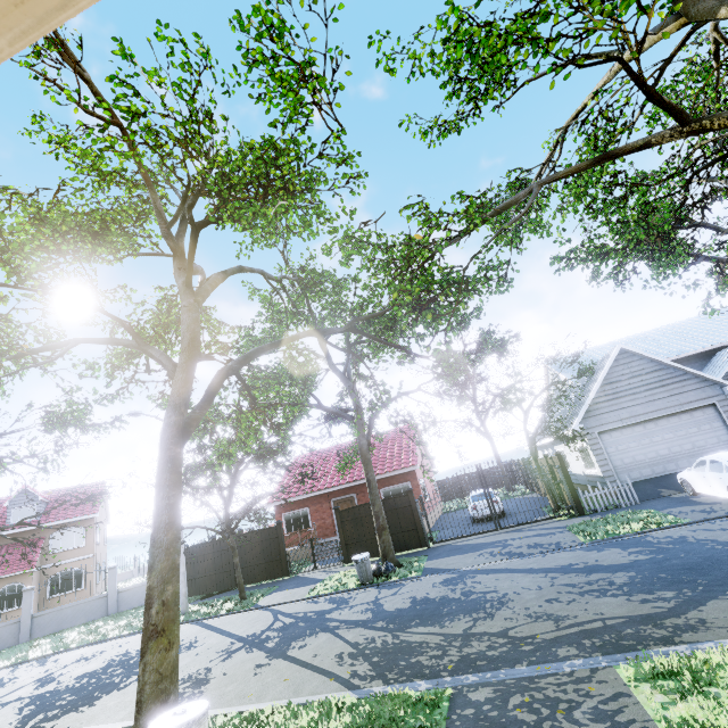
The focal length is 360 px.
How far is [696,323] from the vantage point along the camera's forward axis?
89.6 ft

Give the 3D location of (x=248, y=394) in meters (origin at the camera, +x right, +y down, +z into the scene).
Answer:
(-3.13, 0.82, 9.88)

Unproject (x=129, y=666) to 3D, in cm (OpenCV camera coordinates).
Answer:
(-683, 878, 1058)

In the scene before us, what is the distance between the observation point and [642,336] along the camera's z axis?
28.6 m

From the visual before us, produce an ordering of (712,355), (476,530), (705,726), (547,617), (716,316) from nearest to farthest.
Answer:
1. (705,726)
2. (547,617)
3. (476,530)
4. (712,355)
5. (716,316)

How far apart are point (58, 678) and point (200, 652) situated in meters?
5.06

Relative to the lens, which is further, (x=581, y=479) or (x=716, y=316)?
(x=716, y=316)

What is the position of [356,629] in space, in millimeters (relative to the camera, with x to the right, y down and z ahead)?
(-182, 6522, 8938)

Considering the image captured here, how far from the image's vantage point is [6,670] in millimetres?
13906

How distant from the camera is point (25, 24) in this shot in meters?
0.59

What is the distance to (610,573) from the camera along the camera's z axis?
8.43 meters

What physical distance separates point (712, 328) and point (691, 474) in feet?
61.8

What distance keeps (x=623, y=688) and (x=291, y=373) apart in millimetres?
12727

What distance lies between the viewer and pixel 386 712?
5172 millimetres

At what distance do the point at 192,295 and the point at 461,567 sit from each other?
1190cm

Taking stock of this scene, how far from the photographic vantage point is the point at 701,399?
1648 centimetres

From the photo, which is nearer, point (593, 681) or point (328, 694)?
point (593, 681)

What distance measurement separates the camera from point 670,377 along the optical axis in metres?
17.1

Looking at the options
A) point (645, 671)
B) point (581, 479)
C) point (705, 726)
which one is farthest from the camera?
point (581, 479)

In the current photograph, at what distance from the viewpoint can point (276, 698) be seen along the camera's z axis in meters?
6.58

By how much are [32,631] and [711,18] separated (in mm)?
32875

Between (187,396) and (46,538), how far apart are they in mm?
31485

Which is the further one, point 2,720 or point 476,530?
point 476,530
